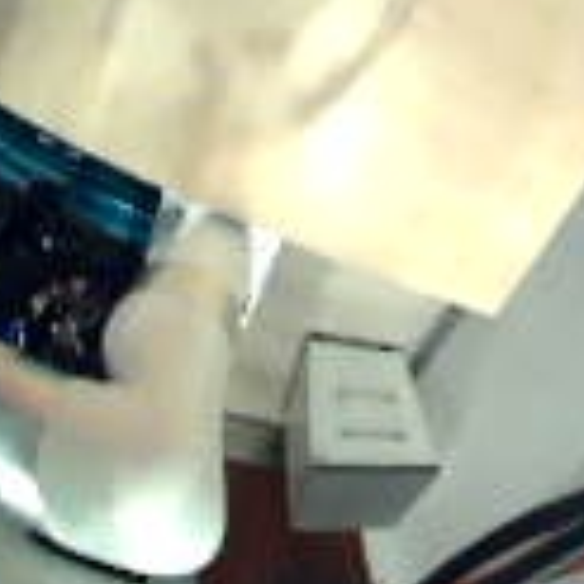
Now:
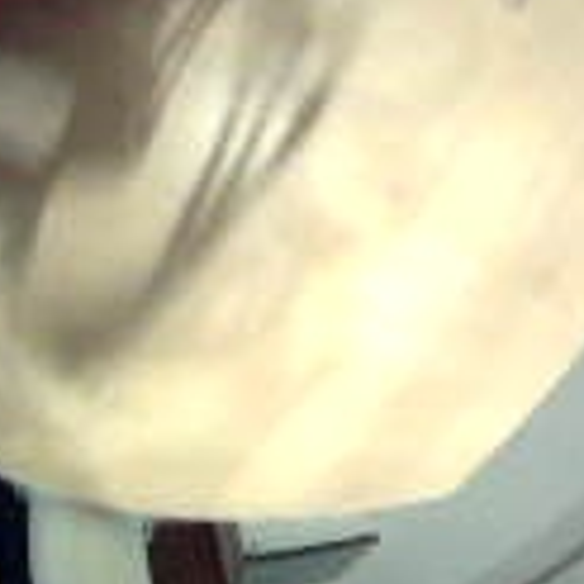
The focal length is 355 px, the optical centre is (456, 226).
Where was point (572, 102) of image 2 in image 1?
out of view
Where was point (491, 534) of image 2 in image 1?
[547, 459]
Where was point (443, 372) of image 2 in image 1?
[483, 137]
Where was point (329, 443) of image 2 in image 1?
[411, 177]
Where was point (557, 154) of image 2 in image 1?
[533, 4]
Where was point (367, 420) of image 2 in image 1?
[435, 161]
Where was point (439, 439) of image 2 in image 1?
[484, 213]
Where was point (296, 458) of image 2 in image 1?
[389, 184]
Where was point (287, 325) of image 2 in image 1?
[399, 69]
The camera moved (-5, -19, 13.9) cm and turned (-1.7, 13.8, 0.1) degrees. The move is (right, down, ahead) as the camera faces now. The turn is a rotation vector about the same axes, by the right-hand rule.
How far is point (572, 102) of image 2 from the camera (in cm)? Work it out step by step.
Match in image 1: out of view, so can't triangulate
Estimated depth ≈ 16.0 cm
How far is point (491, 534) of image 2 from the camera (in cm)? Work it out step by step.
Match in image 1: (547, 459)
Lens distortion: too large to triangulate
Estimated depth ≈ 70.1 cm
